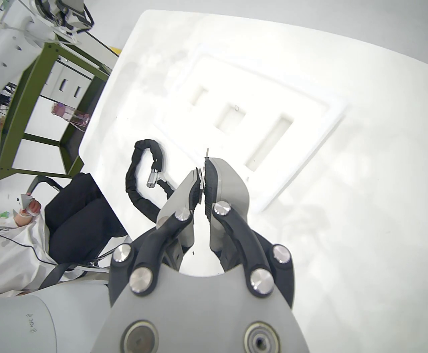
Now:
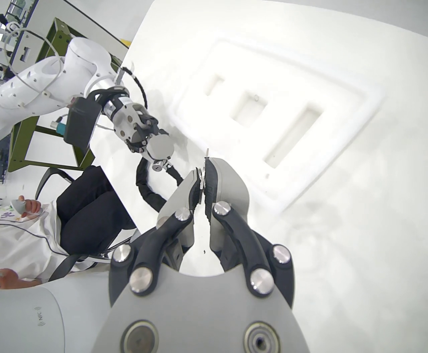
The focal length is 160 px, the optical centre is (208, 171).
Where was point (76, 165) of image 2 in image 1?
[64, 172]
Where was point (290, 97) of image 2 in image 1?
[266, 107]
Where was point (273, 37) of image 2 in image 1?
[252, 52]
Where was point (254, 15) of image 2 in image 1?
[235, 31]
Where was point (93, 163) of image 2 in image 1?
[82, 170]
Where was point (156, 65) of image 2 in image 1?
[145, 75]
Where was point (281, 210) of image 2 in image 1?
[260, 209]
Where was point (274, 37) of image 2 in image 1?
[253, 52]
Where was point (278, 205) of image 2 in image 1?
[258, 205]
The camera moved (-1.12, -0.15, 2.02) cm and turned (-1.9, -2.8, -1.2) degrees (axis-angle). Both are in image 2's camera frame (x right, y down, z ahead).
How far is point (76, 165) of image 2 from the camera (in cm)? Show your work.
Match in image 1: (64, 172)
Lens distortion: too large to triangulate
Depth ≈ 96.2 cm
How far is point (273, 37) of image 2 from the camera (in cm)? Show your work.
Match in image 1: (252, 52)
Lens distortion: too large to triangulate
Depth ≈ 27.2 cm
